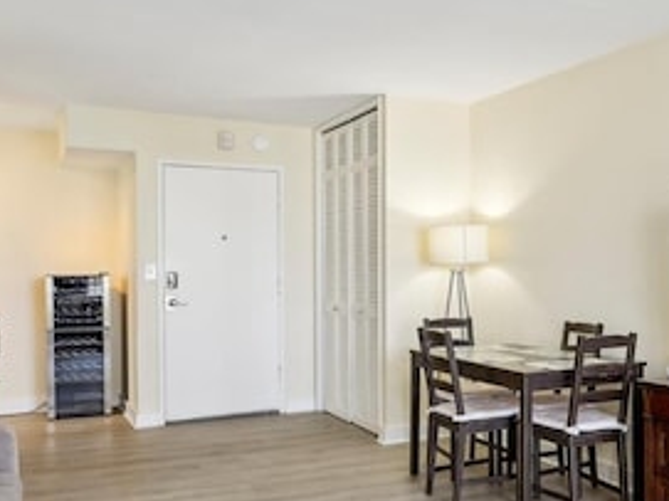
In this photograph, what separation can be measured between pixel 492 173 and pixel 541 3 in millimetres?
1942

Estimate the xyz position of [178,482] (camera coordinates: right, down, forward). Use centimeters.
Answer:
(-86, 132, 455)

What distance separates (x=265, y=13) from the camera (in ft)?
12.8

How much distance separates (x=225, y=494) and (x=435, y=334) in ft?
4.64

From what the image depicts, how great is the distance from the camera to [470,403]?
415 cm

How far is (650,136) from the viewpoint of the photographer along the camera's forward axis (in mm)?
3924

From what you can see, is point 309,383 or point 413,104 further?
point 309,383

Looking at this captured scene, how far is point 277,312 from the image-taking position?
675 centimetres

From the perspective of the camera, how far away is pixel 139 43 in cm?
447

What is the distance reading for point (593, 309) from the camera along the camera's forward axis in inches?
170

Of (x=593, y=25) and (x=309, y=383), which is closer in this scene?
(x=593, y=25)

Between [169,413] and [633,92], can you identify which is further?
[169,413]

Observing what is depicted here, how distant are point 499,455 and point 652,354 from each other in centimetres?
111

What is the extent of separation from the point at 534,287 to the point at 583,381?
1.28 meters

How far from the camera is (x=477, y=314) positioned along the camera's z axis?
5.49 metres

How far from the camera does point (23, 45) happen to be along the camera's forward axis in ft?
15.1

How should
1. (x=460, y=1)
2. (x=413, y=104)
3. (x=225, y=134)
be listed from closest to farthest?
(x=460, y=1)
(x=413, y=104)
(x=225, y=134)

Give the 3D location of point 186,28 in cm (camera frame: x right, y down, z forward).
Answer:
(-71, -110, 417)

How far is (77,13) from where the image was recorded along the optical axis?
13.2 feet

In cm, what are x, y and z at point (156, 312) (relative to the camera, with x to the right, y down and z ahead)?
(-135, 50, 640)

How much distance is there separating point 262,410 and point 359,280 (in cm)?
155

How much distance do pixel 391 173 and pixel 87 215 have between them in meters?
3.34

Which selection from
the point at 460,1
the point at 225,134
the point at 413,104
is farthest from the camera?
the point at 225,134
